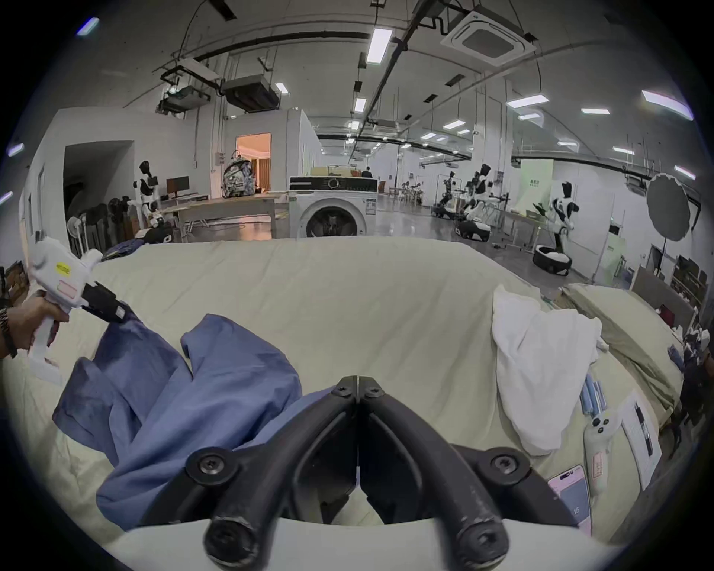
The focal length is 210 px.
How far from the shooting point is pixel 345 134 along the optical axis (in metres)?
6.332

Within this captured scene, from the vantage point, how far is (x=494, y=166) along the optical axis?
4.722 m

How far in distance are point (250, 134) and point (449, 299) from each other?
6872 mm

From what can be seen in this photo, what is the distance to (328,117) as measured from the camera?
599.7 centimetres

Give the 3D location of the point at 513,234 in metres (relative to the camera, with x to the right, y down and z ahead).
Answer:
(3.828, -1.267, 4.177)

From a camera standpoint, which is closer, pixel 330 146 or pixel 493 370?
pixel 493 370

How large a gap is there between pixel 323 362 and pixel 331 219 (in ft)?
4.067

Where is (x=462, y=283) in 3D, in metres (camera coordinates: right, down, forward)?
(0.290, -0.005, 0.534)

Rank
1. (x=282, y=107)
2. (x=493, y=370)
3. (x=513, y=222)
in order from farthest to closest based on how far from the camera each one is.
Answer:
1. (x=282, y=107)
2. (x=513, y=222)
3. (x=493, y=370)

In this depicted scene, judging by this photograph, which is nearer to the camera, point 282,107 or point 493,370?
point 493,370

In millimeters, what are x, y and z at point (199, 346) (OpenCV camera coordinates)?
(-252, 98, 270)

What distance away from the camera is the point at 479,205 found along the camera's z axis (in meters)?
3.498

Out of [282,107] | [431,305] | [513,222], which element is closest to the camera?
[431,305]

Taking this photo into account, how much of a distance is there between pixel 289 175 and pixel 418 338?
6306 millimetres

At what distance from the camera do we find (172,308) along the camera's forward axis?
0.354 metres

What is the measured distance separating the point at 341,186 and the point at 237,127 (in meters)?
6.097

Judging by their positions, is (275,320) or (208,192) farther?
(208,192)

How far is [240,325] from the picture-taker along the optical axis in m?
0.342

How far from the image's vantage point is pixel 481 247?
10.947 feet

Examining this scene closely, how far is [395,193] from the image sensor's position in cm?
661.3

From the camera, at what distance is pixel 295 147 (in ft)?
16.474

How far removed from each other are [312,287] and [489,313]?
40.4 centimetres

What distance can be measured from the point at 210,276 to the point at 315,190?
0.957 metres
